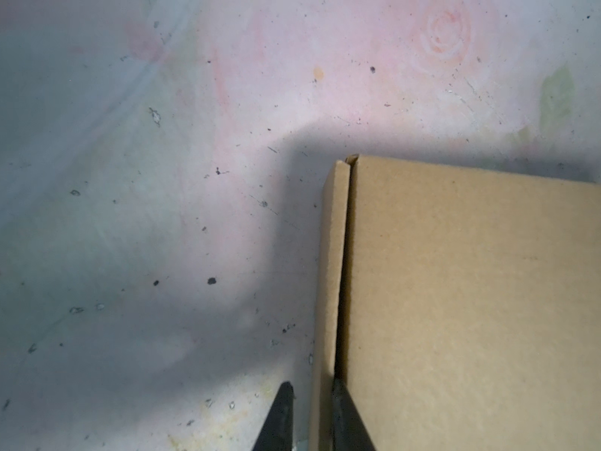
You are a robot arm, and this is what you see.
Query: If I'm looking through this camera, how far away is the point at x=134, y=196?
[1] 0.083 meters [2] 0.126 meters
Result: [2] 0.126 meters
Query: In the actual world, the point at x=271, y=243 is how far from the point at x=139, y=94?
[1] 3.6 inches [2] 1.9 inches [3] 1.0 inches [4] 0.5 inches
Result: [1] 3.6 inches
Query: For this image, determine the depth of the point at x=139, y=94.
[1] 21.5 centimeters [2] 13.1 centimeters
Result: [2] 13.1 centimeters
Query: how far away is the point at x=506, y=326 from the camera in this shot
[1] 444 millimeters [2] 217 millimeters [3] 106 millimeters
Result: [3] 106 millimeters
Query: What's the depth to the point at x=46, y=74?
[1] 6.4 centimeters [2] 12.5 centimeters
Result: [2] 12.5 centimeters
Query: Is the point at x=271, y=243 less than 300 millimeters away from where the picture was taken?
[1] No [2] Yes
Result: [2] Yes
